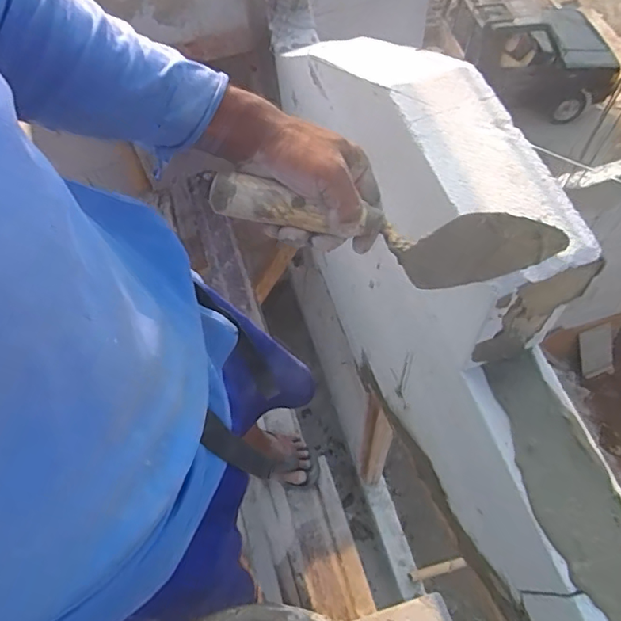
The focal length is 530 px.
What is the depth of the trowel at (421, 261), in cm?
40.4
